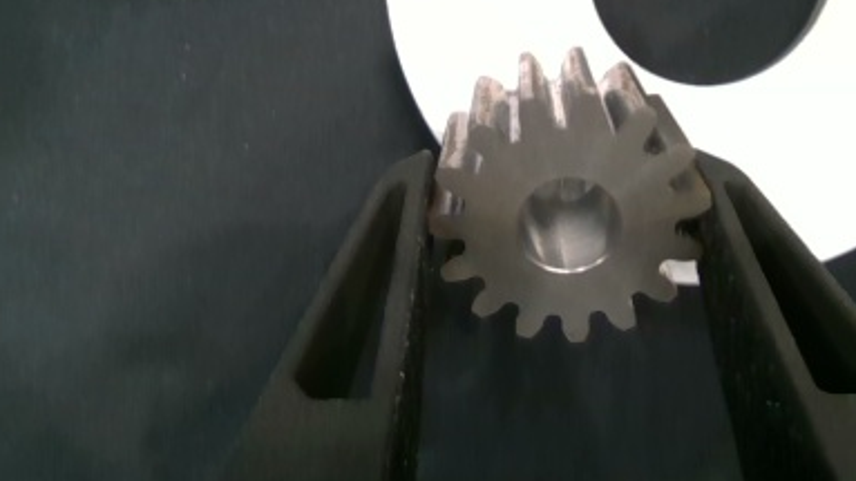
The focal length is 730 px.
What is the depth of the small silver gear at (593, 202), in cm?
10.9
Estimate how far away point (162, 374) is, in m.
0.182
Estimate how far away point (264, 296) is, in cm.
17.6
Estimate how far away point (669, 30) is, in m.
0.157
